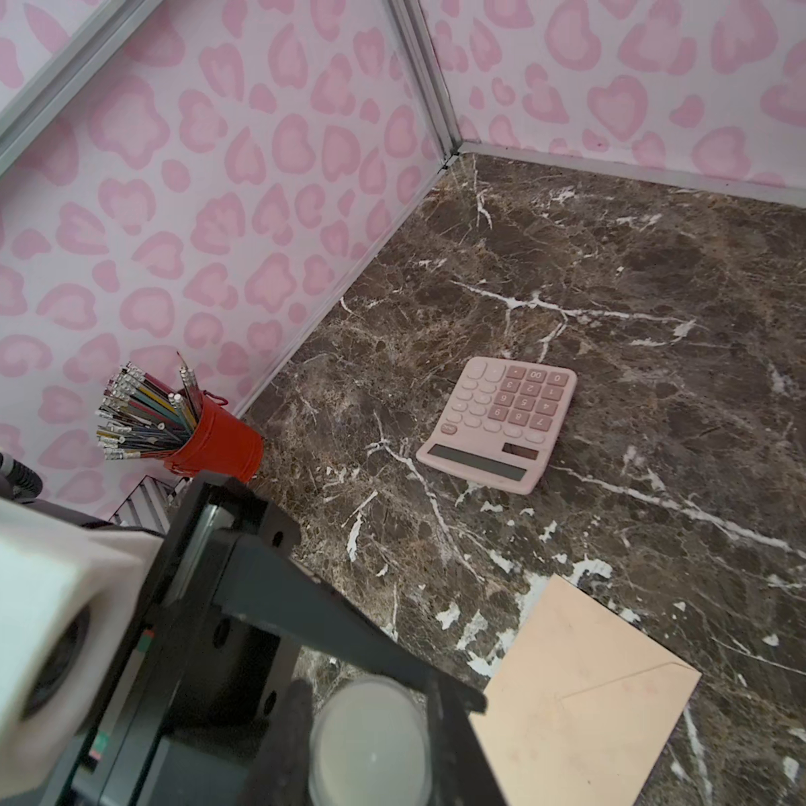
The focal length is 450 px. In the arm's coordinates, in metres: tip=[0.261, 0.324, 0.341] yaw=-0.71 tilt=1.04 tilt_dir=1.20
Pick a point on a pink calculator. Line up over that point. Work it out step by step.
Pink calculator: pixel (490, 443)
Where the gripper would land: (360, 662)
Gap right in the image ≈ -0.034 m, after correcting for the viewing angle (in raw pixels, the point is right of the landing spot)
Gap up in the image ≈ 0.175 m
Image right, in the arm's axes = (cos(yaw), sin(yaw)) = (cos(-0.71), sin(-0.71)) = (0.758, -0.652)
Image up, in the arm's axes = (-sin(yaw), cos(yaw)) = (0.652, 0.758)
Move = gap right × image right + gap up × image up = -0.034 × (0.758, -0.652) + 0.175 × (0.652, 0.758) = (0.088, 0.155) m
Goal = tip + move = (0.261, 0.324) + (0.088, 0.155) = (0.349, 0.479) m
Length of the move = √(0.088² + 0.155²) = 0.178 m
Lined up before moving (within 0.02 m)? 0.178 ≥ 0.02, so no
